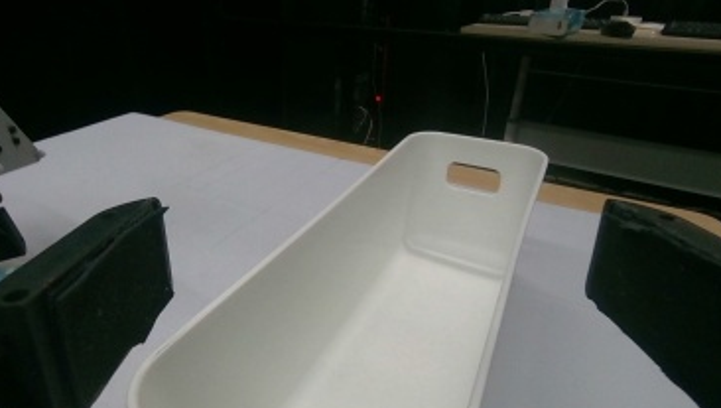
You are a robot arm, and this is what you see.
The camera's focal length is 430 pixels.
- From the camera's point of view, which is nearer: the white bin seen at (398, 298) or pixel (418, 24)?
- The white bin seen at (398, 298).
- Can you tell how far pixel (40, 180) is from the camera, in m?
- 0.457 m.
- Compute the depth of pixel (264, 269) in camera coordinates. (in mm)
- 181 mm.
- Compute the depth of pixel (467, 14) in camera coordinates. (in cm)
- 158.3 cm.
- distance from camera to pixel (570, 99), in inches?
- 65.2 in.
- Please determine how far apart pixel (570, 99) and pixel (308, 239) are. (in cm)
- 171.7 cm.
